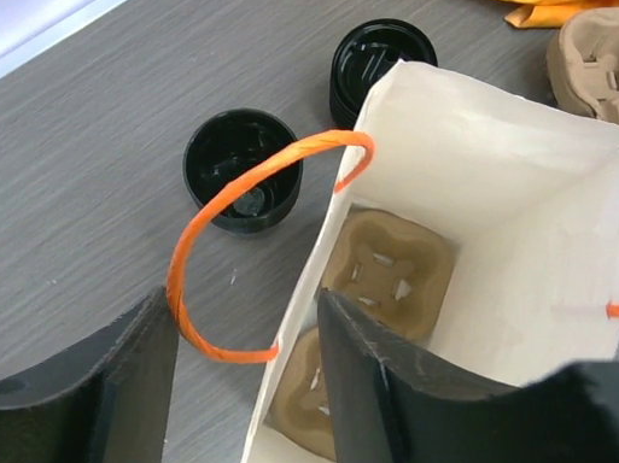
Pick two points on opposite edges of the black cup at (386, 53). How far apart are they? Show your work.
True size: about 9.1 cm
Opposite edges: (330, 95), (418, 30)
Apparent size = sqrt((418 - 330)^2 + (95 - 30)^2) = 109 px
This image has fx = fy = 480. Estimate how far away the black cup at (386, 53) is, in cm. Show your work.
Depth = focal length * true size / apparent size = 480 * 9.1 / 109 = 40.1 cm
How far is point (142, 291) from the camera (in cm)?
46.3
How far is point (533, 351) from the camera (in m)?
0.241
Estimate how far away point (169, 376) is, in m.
0.130
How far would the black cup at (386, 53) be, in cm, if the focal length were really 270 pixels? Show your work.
Depth = focal length * true size / apparent size = 270 * 9.1 / 109 = 22.5 cm
